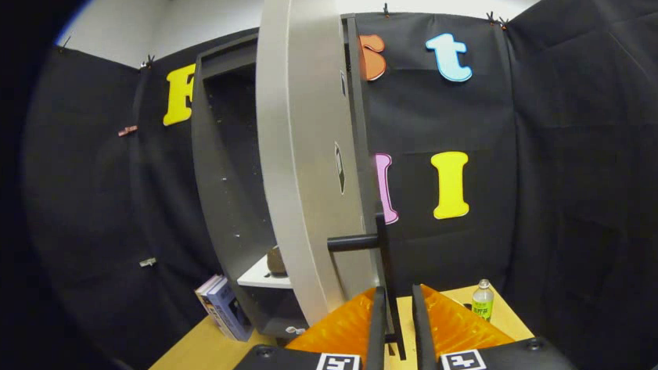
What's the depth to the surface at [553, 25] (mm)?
475 mm
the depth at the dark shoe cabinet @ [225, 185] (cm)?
63.3 cm
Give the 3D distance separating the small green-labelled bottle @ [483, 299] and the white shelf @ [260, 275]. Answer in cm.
60.6 cm
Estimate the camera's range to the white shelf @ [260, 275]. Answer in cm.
61.7 cm
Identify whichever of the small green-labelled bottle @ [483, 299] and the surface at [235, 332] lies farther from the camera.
The surface at [235, 332]
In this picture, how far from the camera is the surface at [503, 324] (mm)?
541 mm
